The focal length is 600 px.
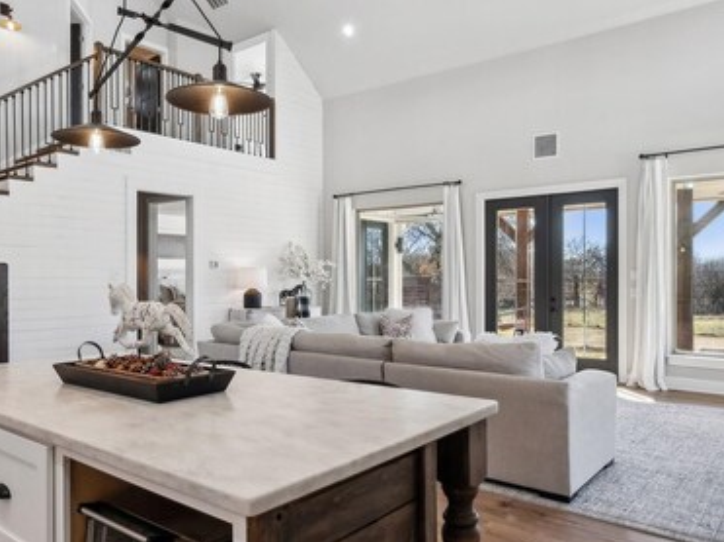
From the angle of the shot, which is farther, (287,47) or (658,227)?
(287,47)

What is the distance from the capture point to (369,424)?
60.0 inches

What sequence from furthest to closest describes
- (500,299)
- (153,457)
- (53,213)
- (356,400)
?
(500,299) > (53,213) > (356,400) > (153,457)

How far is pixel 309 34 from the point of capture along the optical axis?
8.63 metres

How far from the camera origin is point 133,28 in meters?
9.12

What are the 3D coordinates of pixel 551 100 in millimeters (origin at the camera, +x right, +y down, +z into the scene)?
(2274, -2062, 7351)

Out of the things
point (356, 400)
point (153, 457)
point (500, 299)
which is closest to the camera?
point (153, 457)

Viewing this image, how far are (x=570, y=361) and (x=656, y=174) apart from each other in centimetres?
364

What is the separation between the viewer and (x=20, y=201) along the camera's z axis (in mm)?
6037

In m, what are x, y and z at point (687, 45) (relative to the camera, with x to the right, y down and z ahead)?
(3.42, -2.37, 6.48)

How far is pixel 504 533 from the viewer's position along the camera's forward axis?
9.74ft

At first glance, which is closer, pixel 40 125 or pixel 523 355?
pixel 523 355

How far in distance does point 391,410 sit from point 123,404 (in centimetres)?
79

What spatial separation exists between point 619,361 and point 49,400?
253 inches

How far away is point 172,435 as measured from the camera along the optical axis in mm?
1390

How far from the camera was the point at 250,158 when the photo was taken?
27.7ft

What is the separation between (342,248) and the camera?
360 inches

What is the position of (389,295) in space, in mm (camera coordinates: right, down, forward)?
(395, 375, 9043)

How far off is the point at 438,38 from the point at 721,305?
180 inches

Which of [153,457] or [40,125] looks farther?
[40,125]

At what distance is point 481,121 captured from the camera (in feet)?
25.9

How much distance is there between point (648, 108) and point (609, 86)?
51cm

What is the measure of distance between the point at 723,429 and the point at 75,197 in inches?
261
